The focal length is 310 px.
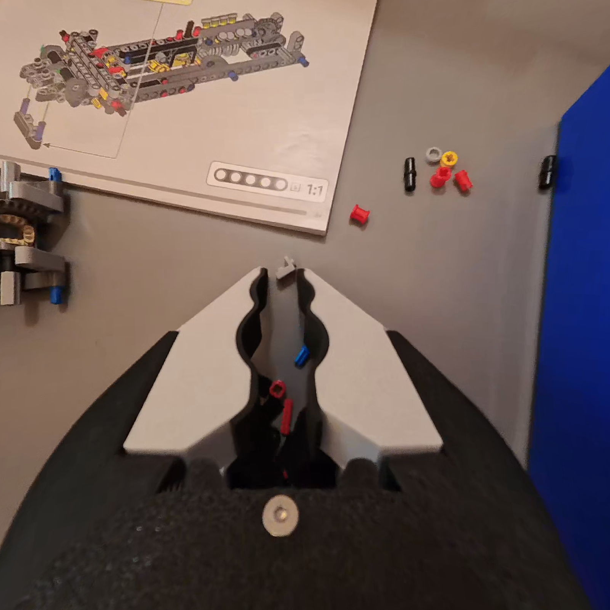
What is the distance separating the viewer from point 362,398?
0.245 feet

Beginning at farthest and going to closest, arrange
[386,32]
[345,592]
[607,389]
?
[386,32]
[607,389]
[345,592]

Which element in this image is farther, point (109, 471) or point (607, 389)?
point (607, 389)

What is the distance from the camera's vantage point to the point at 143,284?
0.154 m

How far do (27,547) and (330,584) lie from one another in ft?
0.158

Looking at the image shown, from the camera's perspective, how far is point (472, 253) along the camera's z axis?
158 mm

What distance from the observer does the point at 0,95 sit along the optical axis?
0.531 ft

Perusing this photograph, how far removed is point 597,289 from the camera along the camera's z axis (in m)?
0.122

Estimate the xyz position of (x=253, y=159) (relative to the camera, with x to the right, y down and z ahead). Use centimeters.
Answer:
(-2.8, -7.8, 16.1)

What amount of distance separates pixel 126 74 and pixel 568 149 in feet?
0.763

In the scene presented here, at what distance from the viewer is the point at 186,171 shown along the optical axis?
0.523 ft

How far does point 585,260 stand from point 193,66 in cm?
21.2

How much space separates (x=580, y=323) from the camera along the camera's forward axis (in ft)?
0.418

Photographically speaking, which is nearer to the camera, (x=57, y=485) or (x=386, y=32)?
(x=57, y=485)

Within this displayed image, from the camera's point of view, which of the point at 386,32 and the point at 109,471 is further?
the point at 386,32

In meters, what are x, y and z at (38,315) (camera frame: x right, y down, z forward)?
(-0.139, 0.005, 0.151)

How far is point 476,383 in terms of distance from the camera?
0.150 m

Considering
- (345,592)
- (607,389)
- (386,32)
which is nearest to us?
(345,592)

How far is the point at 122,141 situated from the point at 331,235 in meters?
0.125

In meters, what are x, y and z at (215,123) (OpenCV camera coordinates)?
(-0.049, -0.099, 0.163)

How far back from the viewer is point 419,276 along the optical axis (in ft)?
0.511

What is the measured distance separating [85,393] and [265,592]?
14.8 cm

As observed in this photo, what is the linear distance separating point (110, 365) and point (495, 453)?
0.524ft
